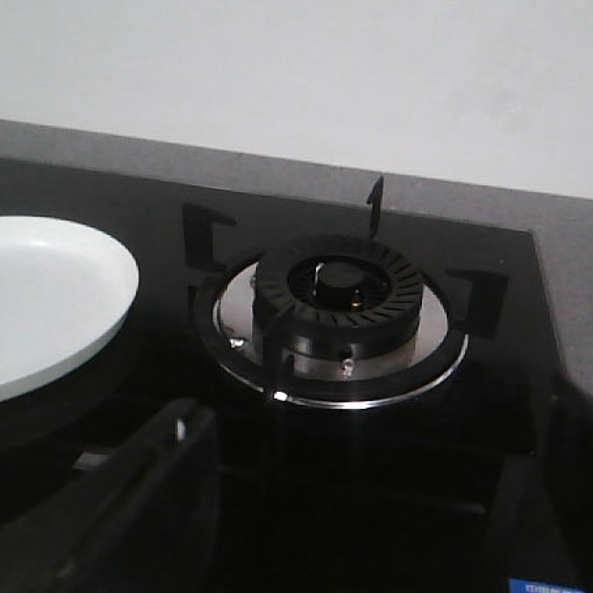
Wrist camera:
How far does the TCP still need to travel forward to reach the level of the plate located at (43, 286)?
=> 29.3 cm
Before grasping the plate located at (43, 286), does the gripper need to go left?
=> yes
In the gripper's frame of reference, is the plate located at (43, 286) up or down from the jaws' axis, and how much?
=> 9.2 cm down
